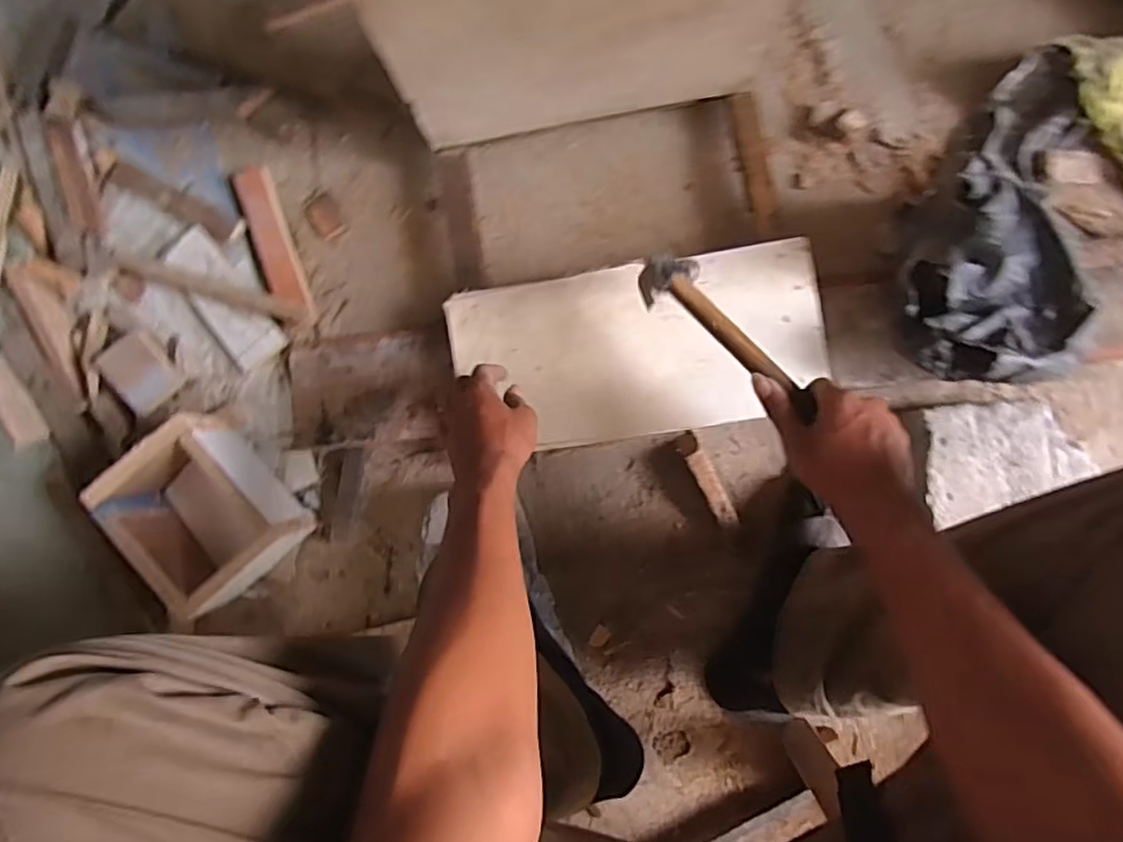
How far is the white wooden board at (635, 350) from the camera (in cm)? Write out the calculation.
Endpoints: (453, 374), (823, 316)
Physical size ≈ 37.2 cm
Size in pixels = √((823 − 453)² + (374 − 316)²) = 375 px
Focal length ≈ 670 px
Distance = focal length × physical size / size in pixels = 670 × 37.2 / 375 = 66.5 cm
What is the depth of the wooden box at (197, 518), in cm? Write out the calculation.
Endpoints: (140, 440), (254, 584)
Physical size ≈ 18.8 cm
Size in pixels = √((254 − 140)² + (584 − 440)²) = 184 px
Distance = focal length × physical size / size in pixels = 670 × 18.8 / 184 = 68.5 cm
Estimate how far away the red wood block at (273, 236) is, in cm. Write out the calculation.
Endpoints: (247, 167), (301, 324)
Physical size ≈ 19.0 cm
Size in pixels = √((301 − 247)² + (324 − 167)²) = 166 px
Distance = focal length × physical size / size in pixels = 670 × 19.0 / 166 = 76.7 cm
